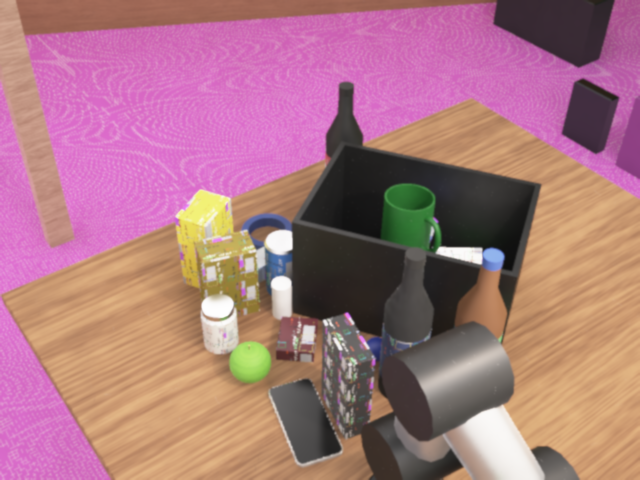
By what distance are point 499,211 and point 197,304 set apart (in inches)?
23.29

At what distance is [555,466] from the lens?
102.2 centimetres

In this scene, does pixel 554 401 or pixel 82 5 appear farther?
pixel 82 5

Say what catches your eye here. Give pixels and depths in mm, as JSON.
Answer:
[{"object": "jar", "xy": [219, 324], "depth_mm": 1363}, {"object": "box", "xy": [346, 374], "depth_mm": 1190}]

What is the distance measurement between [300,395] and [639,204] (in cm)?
90.6

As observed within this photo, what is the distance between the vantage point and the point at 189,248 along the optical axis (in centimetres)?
148.1

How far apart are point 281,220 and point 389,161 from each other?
0.915ft

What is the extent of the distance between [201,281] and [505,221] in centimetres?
57.5

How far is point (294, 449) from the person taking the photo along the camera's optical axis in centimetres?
126.1

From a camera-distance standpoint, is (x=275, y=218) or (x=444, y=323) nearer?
(x=444, y=323)

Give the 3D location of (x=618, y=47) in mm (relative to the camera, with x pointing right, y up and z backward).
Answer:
(1425, 919, -3835)

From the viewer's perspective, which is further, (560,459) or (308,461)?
(308,461)

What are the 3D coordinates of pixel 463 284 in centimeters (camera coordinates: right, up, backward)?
(23.3, -7.2, -130.4)

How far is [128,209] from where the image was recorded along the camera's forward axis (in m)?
2.863

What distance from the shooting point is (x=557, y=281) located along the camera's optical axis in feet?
5.146

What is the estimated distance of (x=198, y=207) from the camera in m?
1.464

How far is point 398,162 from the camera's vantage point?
150.9 cm

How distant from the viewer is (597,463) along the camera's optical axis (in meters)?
1.257
